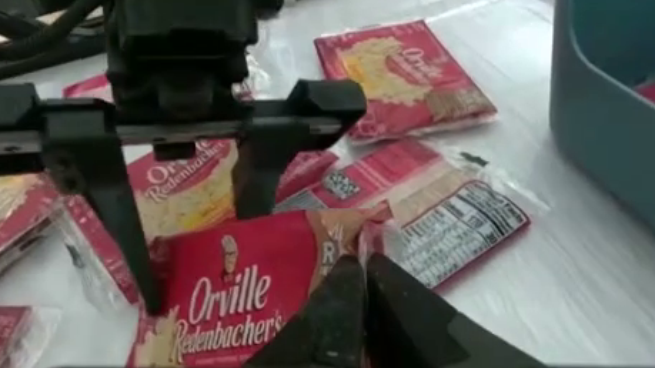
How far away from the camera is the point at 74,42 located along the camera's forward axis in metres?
0.474

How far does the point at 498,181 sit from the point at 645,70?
14.0cm

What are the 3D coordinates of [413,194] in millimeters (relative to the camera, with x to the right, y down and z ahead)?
(51, 6, 277)

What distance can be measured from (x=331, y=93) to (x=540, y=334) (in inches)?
5.89

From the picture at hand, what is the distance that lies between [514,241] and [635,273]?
5.7 centimetres

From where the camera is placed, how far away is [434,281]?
24.1 cm

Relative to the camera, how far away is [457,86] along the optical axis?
1.131 ft

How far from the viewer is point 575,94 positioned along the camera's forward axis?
0.839ft

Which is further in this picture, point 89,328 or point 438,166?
point 438,166

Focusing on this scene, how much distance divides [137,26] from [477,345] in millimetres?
140

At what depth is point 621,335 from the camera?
8.34 inches

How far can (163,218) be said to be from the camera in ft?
0.921

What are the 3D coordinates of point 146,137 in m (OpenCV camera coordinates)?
(-0.082, -0.021, 0.206)

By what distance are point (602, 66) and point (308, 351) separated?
1.080 feet

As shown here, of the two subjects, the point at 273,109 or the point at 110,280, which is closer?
the point at 273,109

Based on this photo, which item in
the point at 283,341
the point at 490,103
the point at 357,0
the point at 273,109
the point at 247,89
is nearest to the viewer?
the point at 283,341

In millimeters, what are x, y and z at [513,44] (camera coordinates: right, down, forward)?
(158, -119, 402)

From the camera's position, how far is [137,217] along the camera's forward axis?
18.7cm

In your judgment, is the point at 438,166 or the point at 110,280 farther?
the point at 438,166

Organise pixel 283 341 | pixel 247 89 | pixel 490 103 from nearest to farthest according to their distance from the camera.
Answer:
pixel 283 341 → pixel 490 103 → pixel 247 89

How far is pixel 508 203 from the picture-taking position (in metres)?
0.270

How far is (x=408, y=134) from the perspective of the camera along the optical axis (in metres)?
0.319

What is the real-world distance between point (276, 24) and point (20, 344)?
1.216ft
